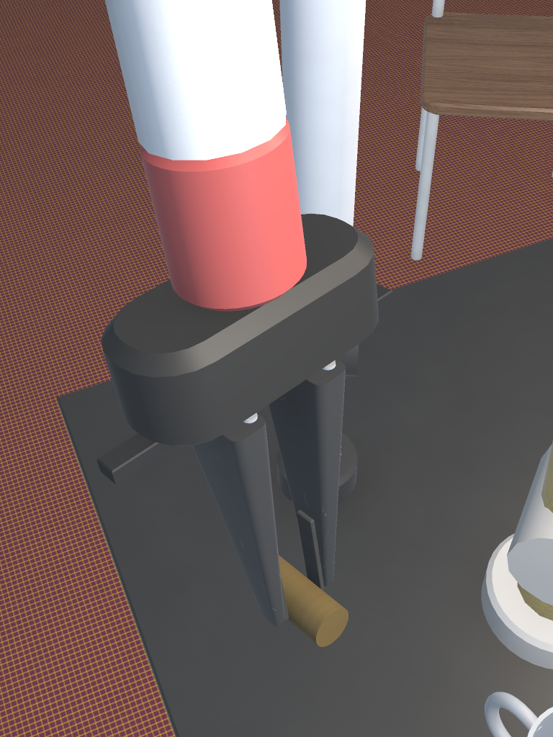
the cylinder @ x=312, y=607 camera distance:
0.37 meters.
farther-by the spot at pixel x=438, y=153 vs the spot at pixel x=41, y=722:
1.08 meters.
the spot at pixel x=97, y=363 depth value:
2.18 meters.
